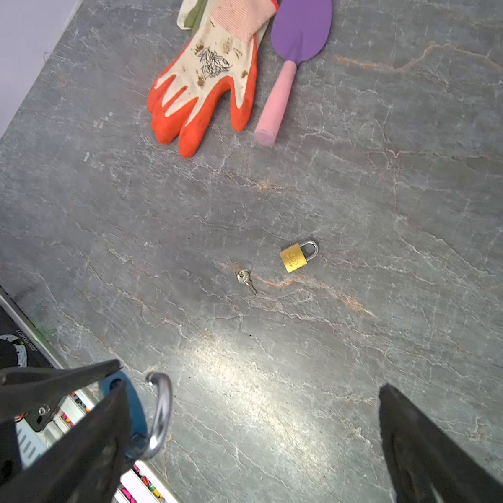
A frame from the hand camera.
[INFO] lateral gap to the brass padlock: 51 mm right
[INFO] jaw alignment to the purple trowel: 63 mm right and 149 mm up
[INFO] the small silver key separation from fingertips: 248 mm
